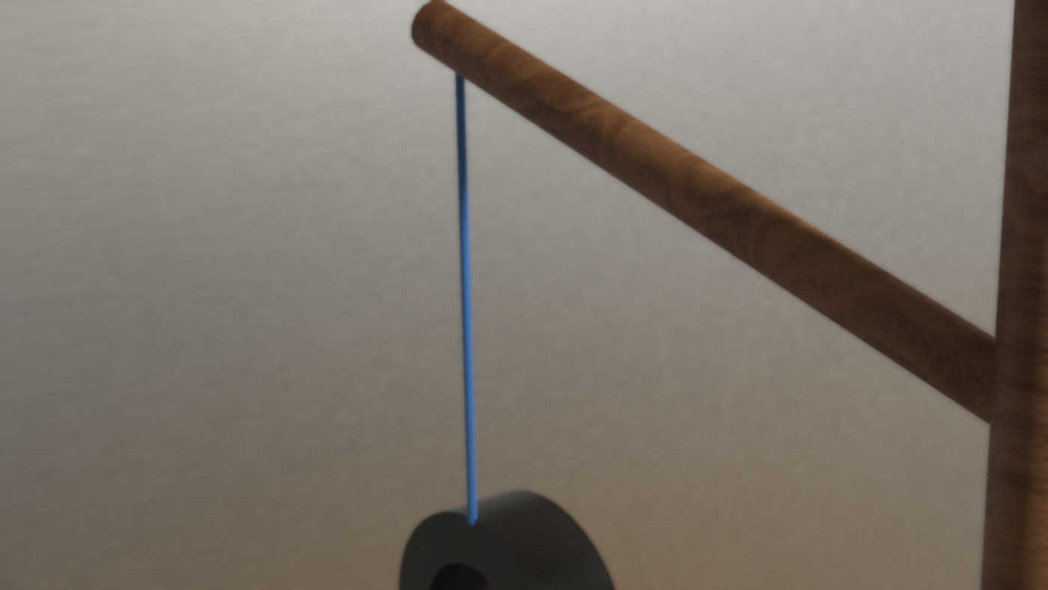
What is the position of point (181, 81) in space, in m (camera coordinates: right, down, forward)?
(-0.136, -0.085, 0.558)

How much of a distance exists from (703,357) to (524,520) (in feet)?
2.017

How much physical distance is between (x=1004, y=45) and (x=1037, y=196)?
1112mm

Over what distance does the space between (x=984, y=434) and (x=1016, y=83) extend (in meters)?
1.184

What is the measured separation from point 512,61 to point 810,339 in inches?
30.82

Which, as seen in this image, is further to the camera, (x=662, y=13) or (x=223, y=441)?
(x=662, y=13)

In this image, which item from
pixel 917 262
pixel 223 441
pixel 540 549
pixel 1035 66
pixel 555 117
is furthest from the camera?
pixel 917 262

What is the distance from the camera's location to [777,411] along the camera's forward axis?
0.977 metres

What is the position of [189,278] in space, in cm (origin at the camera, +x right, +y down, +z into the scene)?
(-13.7, -0.7, 57.4)

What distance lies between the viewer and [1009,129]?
6.97 inches

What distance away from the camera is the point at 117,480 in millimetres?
559

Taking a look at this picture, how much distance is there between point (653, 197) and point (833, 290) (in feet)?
0.123

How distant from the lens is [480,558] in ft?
0.941

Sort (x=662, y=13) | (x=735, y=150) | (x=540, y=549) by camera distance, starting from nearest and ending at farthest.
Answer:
(x=540, y=549) → (x=662, y=13) → (x=735, y=150)

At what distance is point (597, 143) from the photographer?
0.767 feet

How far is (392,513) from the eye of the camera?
686 millimetres

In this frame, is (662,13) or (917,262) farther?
(917,262)

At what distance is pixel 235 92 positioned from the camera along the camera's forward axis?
580mm

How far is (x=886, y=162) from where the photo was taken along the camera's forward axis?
106.0cm

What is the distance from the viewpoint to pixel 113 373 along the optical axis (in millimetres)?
551

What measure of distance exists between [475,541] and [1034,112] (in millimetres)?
154

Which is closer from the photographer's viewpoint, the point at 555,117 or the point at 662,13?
the point at 555,117

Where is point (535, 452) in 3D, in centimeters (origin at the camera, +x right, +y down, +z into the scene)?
(0.6, 8.6, 76.9)
